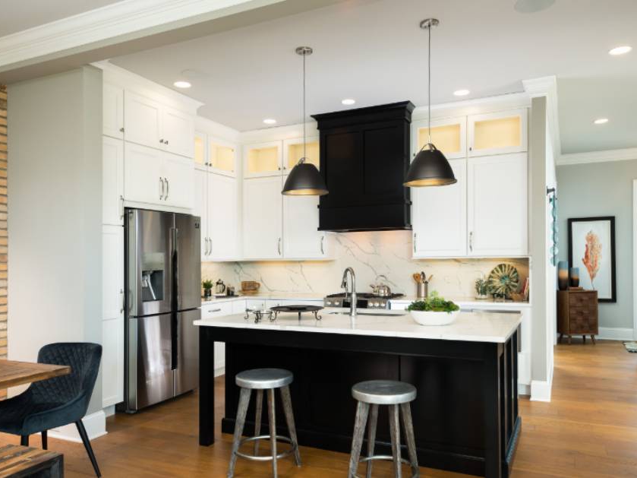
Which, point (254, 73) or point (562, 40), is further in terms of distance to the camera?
point (254, 73)

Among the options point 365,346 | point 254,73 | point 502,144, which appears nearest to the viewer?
point 365,346

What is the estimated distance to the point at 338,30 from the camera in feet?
11.7

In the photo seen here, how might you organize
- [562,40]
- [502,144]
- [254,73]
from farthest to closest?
[502,144] → [254,73] → [562,40]

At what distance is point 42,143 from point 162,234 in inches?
45.6

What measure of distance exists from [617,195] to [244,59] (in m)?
6.54

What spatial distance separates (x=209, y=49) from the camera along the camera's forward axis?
154 inches

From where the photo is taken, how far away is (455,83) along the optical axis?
4668mm

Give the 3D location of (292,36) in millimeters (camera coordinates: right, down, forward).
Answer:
(-177, -1402, 3653)

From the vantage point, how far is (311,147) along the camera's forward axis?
240 inches

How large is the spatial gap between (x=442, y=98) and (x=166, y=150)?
2.66 m

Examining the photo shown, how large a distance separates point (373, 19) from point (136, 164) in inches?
91.0

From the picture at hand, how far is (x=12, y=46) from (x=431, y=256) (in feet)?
13.3

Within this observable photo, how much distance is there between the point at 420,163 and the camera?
341 cm

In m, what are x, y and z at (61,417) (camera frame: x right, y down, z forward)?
(-1.44, 1.00, 3.00)

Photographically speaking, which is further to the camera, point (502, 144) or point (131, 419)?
point (502, 144)

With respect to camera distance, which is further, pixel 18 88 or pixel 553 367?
pixel 553 367

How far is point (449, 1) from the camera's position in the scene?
315cm

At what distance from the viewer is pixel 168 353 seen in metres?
4.67

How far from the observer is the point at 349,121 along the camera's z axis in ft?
18.3

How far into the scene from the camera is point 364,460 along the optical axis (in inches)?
114

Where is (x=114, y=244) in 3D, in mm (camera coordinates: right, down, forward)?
(-1604, 42, 4181)

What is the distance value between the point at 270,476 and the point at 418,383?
3.44ft
